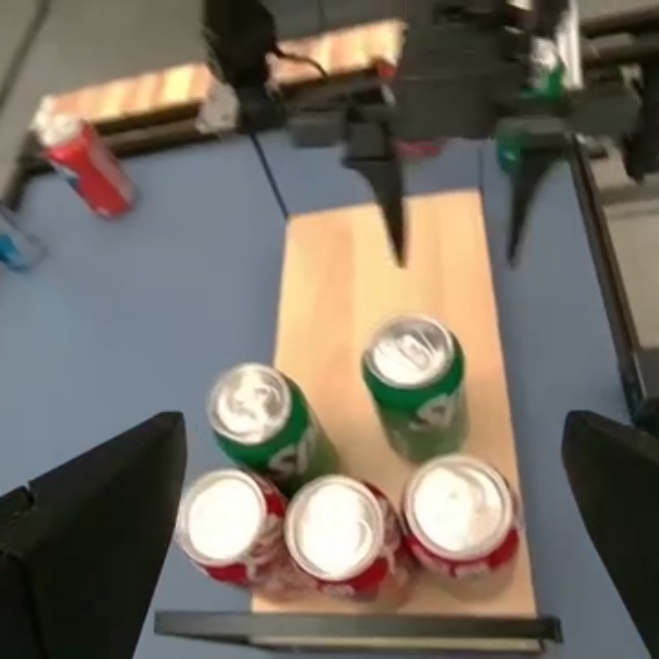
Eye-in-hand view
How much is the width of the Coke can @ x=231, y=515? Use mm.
56
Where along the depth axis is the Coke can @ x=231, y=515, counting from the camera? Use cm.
33.4
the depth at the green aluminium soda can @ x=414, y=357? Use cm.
35.5
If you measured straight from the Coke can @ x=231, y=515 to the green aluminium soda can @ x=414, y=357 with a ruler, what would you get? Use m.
0.140
